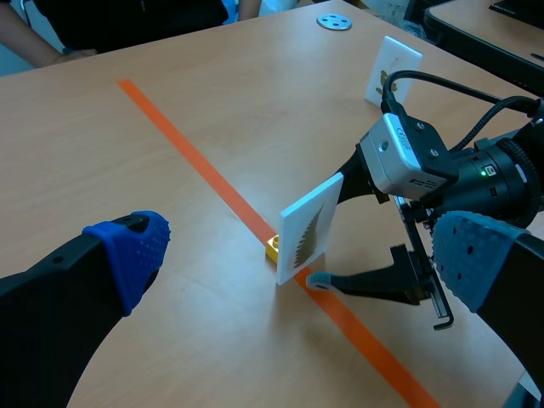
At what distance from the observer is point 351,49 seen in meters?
0.634

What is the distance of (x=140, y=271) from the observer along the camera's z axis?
97 mm

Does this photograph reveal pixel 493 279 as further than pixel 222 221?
No

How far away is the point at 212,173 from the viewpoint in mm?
397

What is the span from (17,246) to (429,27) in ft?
2.928

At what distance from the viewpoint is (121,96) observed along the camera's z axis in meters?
0.475

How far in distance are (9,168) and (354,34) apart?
637 millimetres

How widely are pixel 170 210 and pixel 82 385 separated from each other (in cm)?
17.5

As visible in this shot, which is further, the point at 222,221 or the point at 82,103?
the point at 82,103

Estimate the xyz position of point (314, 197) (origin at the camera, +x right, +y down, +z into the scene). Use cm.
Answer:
(3.0, -1.0, 24.8)

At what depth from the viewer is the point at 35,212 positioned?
342 millimetres

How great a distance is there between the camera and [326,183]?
0.255 meters

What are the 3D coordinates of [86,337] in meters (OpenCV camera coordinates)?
(-0.045, 0.030, 0.078)

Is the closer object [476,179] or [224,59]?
[476,179]

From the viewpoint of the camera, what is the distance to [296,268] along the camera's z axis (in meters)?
0.312

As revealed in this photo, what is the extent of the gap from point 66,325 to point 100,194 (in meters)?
0.329

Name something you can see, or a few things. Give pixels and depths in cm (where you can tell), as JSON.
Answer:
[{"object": "card", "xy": [310, 228], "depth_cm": 27.7}, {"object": "small yellow block", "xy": [274, 249]}]

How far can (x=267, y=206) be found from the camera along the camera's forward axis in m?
0.375
